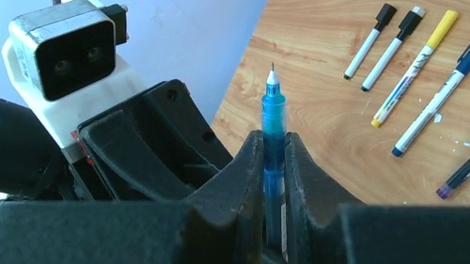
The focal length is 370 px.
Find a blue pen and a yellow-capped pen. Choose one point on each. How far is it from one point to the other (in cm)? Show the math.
Blue pen: at (274, 100), depth ≈ 13.4 cm
Yellow-capped pen: at (451, 15), depth ≈ 36.2 cm
Offset across the image ≈ 19.2 cm
Depth offset = 36.2 - 13.4 = 22.8 cm
Distance = √(offset across the image² + depth offset²) = √(19.2² + 22.8²) = 29.8 cm
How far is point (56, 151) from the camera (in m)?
0.235
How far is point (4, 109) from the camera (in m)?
0.224
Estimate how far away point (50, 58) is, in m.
0.171
